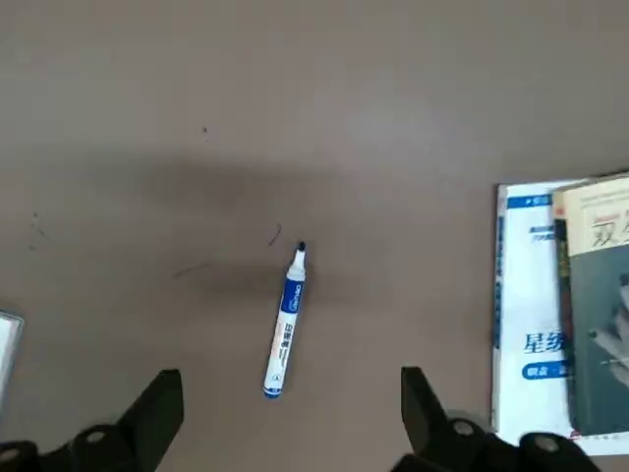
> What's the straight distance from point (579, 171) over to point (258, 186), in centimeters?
25.0 cm
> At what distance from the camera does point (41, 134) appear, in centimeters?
29.3 cm
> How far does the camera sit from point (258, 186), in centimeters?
29.9 cm
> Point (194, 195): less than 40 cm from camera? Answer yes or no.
yes
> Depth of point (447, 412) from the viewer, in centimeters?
33.6 cm
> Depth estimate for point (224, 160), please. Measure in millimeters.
295 mm
